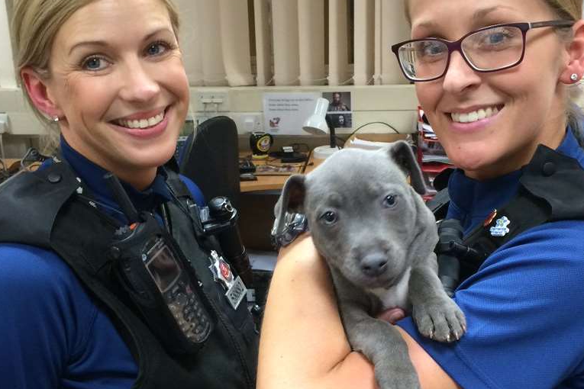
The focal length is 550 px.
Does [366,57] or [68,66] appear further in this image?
[366,57]

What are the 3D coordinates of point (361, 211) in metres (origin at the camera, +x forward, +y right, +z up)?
(0.98, 0.12, -0.03)

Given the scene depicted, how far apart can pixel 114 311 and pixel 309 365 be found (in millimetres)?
354

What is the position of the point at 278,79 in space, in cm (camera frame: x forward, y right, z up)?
(335, -8, 70)

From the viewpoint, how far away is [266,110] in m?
3.35

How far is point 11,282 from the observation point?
874mm

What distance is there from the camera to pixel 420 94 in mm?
1004

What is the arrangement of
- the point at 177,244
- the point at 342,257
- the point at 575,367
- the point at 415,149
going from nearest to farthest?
the point at 575,367, the point at 342,257, the point at 177,244, the point at 415,149

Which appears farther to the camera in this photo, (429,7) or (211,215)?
(211,215)

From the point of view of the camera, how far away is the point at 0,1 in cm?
338

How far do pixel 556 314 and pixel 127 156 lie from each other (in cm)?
82

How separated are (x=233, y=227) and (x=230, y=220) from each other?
0.55 ft

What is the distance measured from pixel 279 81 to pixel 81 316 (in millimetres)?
2587

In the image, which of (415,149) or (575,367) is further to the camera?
(415,149)

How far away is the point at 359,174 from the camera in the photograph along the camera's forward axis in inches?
39.4

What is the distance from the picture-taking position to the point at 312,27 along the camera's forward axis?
3.26 m

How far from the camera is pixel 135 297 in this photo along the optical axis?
3.15 ft

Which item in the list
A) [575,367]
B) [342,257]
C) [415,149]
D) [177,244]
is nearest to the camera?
[575,367]

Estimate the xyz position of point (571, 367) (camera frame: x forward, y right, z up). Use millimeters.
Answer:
(760, 389, -241)

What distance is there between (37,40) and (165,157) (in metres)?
0.32

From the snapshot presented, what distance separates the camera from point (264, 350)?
0.90m

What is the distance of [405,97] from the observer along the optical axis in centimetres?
321

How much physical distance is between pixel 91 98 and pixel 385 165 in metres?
0.57
